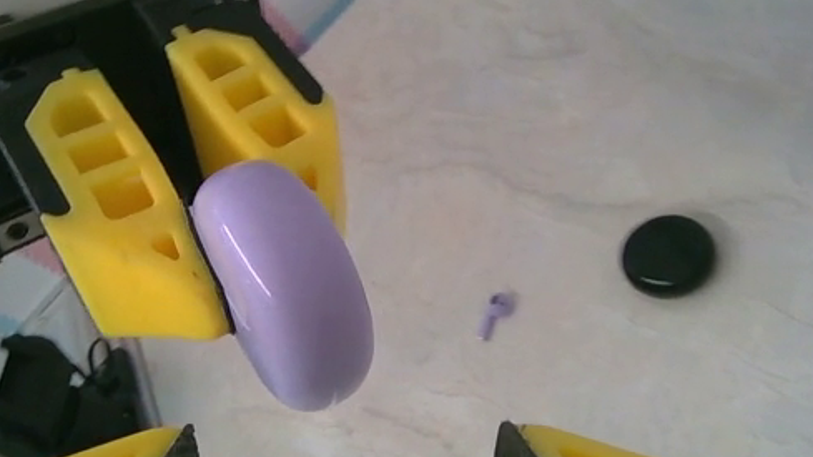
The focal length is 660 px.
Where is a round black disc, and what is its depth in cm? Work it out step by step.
Location: (669, 255)
Edges: (636, 289), (701, 224)
Size in pixels = √((701 − 636)² + (289 − 224)²) = 92 px
True size ≈ 4.9 cm
Depth = focal length × true size ÷ size in pixels = 660 × 4.9 ÷ 92 = 35.2 cm
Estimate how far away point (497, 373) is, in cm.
40.1
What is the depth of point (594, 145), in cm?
44.4
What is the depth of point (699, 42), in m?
0.435
